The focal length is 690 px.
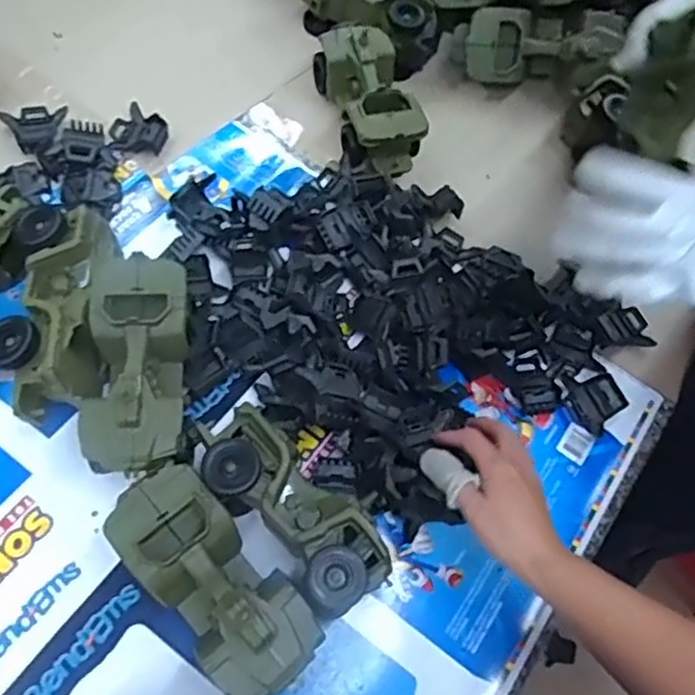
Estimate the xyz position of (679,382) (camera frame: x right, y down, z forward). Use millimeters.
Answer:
(319, 34, 660)

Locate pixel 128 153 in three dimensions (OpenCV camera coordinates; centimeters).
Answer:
(-22.9, -20.2, 71.9)

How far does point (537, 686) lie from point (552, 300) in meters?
0.543

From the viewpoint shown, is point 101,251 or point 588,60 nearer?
point 101,251

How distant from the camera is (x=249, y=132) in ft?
2.521

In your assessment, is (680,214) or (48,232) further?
(48,232)

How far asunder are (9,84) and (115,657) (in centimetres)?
60.1

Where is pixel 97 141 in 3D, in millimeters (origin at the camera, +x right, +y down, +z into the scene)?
(-255, -209, 700)

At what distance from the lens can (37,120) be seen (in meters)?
0.719

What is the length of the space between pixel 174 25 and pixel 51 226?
0.377 m

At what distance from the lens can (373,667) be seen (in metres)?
0.537

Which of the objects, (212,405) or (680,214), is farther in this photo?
(212,405)

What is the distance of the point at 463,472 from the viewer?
20.21 inches

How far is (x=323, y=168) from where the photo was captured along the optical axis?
2.474ft

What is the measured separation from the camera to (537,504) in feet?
1.629

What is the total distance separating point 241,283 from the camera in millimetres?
662

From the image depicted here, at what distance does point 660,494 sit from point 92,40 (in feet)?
2.630

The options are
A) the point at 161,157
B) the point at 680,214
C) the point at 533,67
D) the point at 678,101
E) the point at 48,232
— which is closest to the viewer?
the point at 680,214

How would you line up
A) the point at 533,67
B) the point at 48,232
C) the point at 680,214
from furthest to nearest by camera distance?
the point at 533,67 > the point at 48,232 > the point at 680,214

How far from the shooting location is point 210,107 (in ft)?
2.549

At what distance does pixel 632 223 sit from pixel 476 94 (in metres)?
0.447

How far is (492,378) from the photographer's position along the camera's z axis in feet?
2.181

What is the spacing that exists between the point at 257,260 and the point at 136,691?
1.261ft
